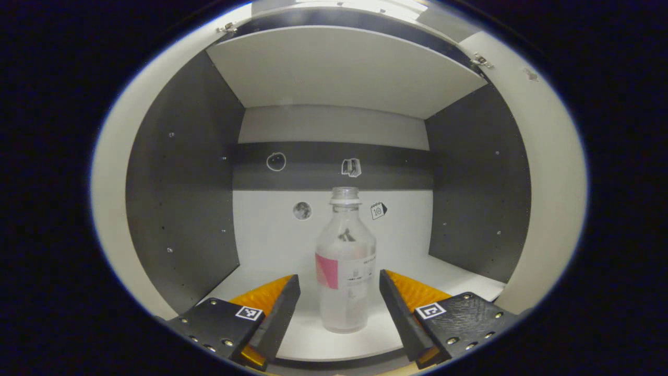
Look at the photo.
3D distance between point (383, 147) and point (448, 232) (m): 0.286
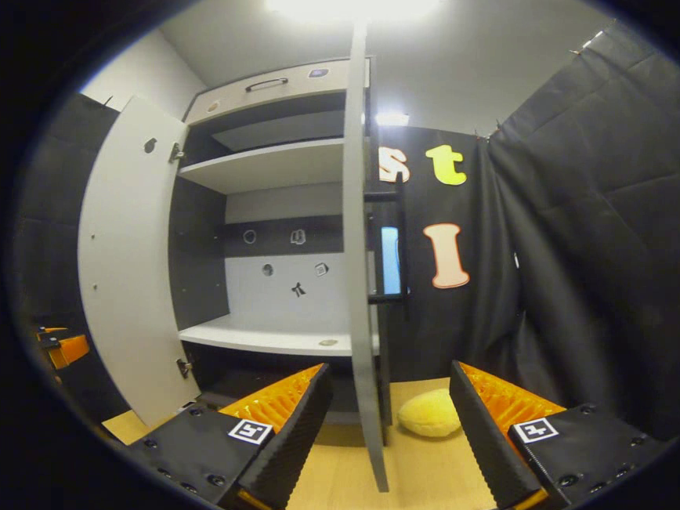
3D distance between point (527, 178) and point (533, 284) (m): 0.517
